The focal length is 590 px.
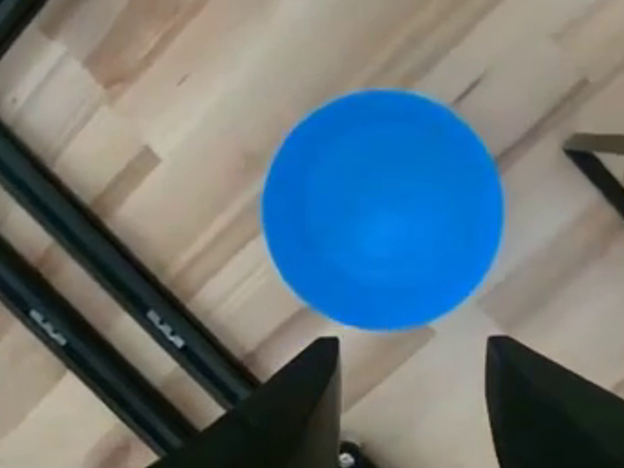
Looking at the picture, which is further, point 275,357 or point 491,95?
point 275,357

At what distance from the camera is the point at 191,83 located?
341 millimetres

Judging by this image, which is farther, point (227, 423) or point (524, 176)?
point (524, 176)

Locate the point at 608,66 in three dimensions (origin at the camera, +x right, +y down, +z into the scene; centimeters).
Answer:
(15.5, -8.7, 30.0)

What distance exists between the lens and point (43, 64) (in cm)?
35.6

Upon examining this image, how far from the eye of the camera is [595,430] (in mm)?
66

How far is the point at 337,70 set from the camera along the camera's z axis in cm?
32.5

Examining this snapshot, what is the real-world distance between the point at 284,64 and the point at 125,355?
0.655 feet

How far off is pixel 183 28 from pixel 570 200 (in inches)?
9.12

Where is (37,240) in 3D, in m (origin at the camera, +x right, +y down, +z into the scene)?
(-0.163, 0.004, 0.368)

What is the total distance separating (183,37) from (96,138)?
7.8 centimetres

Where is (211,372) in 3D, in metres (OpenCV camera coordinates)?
(-0.058, 0.081, 0.348)

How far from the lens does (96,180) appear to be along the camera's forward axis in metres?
0.36

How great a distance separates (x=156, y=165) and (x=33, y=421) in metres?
0.18

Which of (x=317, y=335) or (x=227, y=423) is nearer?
(x=227, y=423)

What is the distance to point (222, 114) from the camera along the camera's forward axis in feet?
1.12

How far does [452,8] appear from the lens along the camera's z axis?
0.31m

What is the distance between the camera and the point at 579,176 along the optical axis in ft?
1.02

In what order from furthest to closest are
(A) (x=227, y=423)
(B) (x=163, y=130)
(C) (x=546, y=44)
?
(B) (x=163, y=130), (C) (x=546, y=44), (A) (x=227, y=423)

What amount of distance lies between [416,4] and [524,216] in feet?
0.42

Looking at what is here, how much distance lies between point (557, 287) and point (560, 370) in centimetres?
25.7

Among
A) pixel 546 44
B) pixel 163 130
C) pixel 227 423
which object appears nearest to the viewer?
pixel 227 423

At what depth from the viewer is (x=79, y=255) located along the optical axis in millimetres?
353
